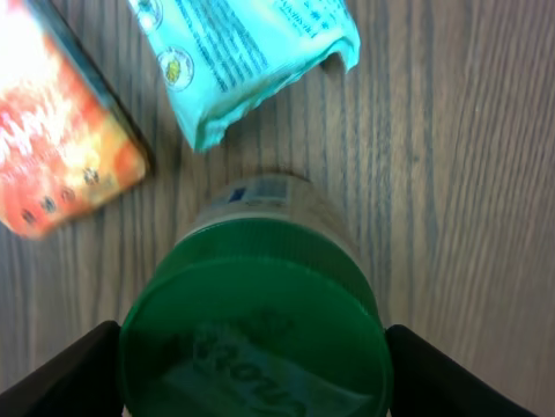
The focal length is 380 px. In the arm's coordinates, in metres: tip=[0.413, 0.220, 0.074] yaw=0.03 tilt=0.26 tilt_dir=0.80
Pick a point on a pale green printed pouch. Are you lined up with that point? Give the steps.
Pale green printed pouch: pixel (237, 46)
Going straight down, the gripper lands at: (263, 344)
Gap right in the picture ≈ -0.001 m
Gap up in the picture ≈ 0.078 m
Picture right, in the arm's axes = (cos(yaw), sin(yaw)) = (cos(0.03), sin(0.03)) = (1.000, 0.030)
Picture up, in the arm's axes = (-sin(yaw), cos(yaw)) = (-0.030, 1.000)
Move = gap right · picture right + gap up · picture up = -0.001 · (1.000, 0.030) + 0.078 · (-0.030, 1.000) = (-0.003, 0.078) m
Target = tip + move = (0.413, 0.220) + (-0.003, 0.078) = (0.410, 0.298) m
Distance to move = √((-0.003)² + 0.078²) = 0.078 m
Lined up (within 0.02 m)? 0.078 ≥ 0.02, so no
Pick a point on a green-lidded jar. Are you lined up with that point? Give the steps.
Green-lidded jar: pixel (252, 341)
Going straight down, the gripper lands at: (263, 344)
Gap right in the picture ≈ -0.005 m
Gap up in the picture ≈ 0.011 m
Picture right, in the arm's axes = (cos(yaw), sin(yaw)) = (cos(0.03), sin(0.03)) = (1.000, 0.030)
Picture up, in the arm's axes = (-sin(yaw), cos(yaw)) = (-0.030, 1.000)
Move = gap right · picture right + gap up · picture up = -0.005 · (1.000, 0.030) + 0.011 · (-0.030, 1.000) = (-0.005, 0.011) m
Target = tip + move = (0.413, 0.220) + (-0.005, 0.011) = (0.408, 0.231) m
Distance to move = √((-0.005)² + 0.011²) = 0.012 m
Lined up (within 0.02 m)? 0.012 < 0.02, so yes
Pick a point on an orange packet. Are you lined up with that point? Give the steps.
Orange packet: pixel (6, 99)
Going straight down, the gripper lands at: (263, 344)
Gap right in the picture ≈ -0.076 m
Gap up in the picture ≈ 0.061 m
Picture right, in the arm's axes = (cos(yaw), sin(yaw)) = (cos(0.03), sin(0.03)) = (1.000, 0.030)
Picture up, in the arm's axes = (-sin(yaw), cos(yaw)) = (-0.030, 1.000)
Move = gap right · picture right + gap up · picture up = -0.076 · (1.000, 0.030) + 0.061 · (-0.030, 1.000) = (-0.078, 0.059) m
Target = tip + move = (0.413, 0.220) + (-0.078, 0.059) = (0.335, 0.279) m
Distance to move = √((-0.078)² + 0.059²) = 0.098 m
Lined up (within 0.02 m)? 0.098 ≥ 0.02, so no
